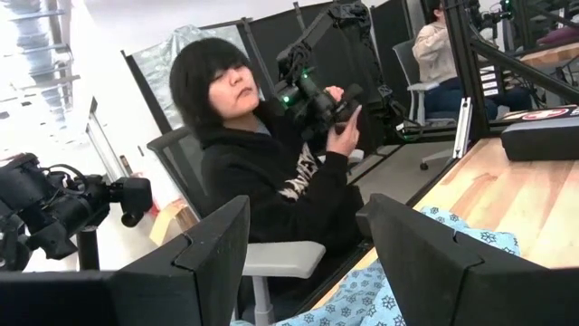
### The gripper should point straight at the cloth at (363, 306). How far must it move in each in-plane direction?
Go 0.060 metres right and 0.170 metres down.

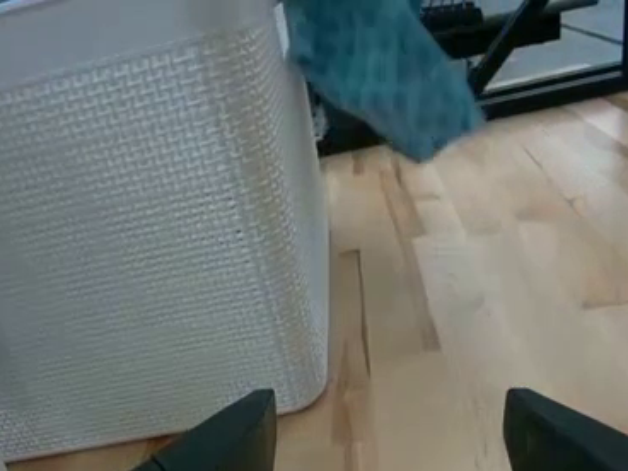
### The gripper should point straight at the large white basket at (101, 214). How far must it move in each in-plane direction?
Go 0.121 metres left and 0.012 metres up.

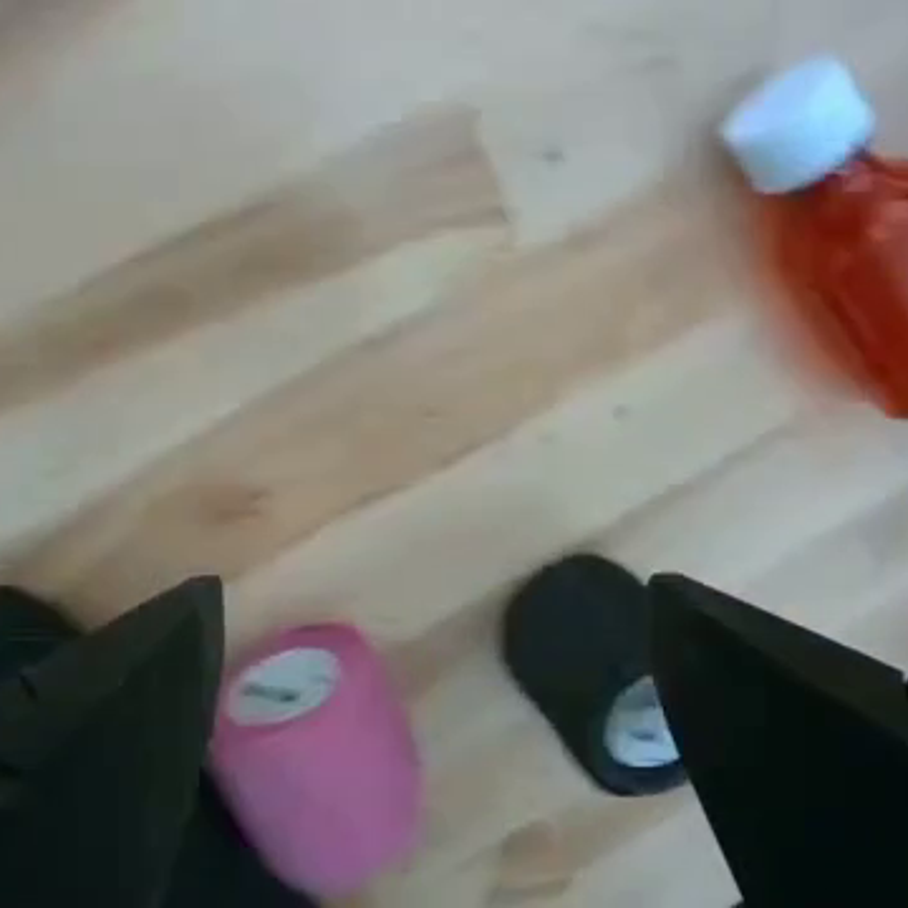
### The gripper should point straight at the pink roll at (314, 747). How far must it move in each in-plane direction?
Go 0.023 metres left and 0.077 metres down.

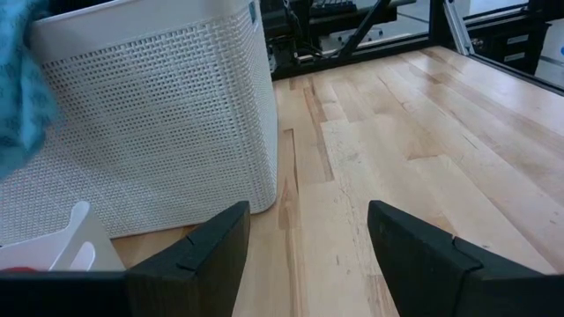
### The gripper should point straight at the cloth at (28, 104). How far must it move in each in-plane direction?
Go 0.187 metres left and 0.026 metres up.

